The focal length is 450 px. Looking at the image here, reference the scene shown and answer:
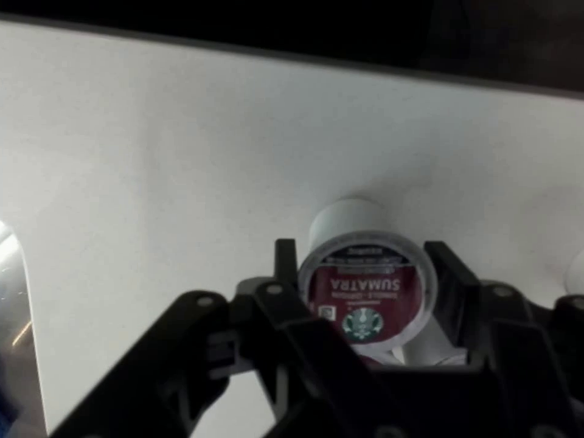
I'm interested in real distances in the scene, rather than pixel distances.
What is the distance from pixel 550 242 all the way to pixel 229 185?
14.3 cm

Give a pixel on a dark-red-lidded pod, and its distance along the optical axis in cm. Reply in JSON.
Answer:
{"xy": [367, 294], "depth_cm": 15.5}

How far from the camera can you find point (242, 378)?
0.766 ft

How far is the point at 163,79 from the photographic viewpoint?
0.555 feet

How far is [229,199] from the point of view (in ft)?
0.628

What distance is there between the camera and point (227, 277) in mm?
208

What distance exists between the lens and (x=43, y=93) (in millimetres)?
171

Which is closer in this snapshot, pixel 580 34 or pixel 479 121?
pixel 479 121

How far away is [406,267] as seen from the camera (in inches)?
5.94

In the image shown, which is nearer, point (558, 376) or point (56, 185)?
point (558, 376)

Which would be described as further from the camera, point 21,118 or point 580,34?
point 580,34

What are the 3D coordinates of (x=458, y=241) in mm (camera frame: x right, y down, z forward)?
(74, 10, 200)

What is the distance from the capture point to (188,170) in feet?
0.608

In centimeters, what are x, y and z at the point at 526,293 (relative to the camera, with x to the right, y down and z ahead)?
(10.9, 3.5, 21.2)

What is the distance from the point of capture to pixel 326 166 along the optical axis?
18.5 centimetres

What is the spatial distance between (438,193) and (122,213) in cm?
13.7

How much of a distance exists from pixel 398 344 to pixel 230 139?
10.1 cm

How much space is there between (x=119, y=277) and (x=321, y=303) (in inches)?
4.15
